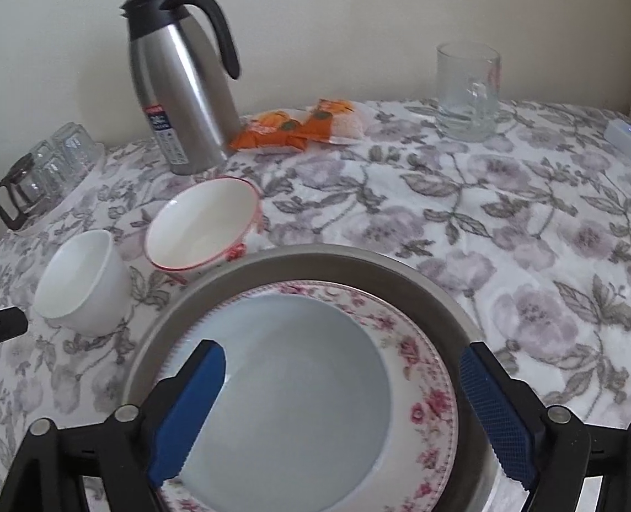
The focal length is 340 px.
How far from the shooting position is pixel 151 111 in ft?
1.243

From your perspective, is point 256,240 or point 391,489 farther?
point 256,240

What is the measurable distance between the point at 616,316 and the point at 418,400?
0.198m

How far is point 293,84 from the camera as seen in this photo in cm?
51.6

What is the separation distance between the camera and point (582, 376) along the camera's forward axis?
181mm

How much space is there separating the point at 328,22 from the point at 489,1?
0.257 m

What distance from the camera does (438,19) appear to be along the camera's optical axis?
1.314 feet

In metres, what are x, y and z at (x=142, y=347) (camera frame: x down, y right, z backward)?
(0.064, -0.122, -0.210)

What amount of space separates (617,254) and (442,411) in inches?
9.81

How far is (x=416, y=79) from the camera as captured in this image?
48.3 cm

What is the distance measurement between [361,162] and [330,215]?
78 millimetres

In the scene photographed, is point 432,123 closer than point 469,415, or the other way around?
point 469,415

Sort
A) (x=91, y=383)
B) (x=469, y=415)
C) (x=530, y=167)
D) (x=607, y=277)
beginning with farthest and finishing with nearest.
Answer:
(x=530, y=167), (x=91, y=383), (x=607, y=277), (x=469, y=415)

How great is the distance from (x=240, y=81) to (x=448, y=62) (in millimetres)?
351

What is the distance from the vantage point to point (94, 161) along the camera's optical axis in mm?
554

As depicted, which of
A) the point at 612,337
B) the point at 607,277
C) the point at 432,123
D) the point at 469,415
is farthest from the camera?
the point at 432,123

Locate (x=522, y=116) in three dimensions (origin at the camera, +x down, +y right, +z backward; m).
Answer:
(-0.210, 0.305, -0.406)

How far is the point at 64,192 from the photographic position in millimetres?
504

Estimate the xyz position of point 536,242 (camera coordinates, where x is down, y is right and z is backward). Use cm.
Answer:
(-1.2, 20.3, -26.5)

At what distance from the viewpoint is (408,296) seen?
200 millimetres

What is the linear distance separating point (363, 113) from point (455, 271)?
253 millimetres

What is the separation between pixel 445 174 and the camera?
339 mm
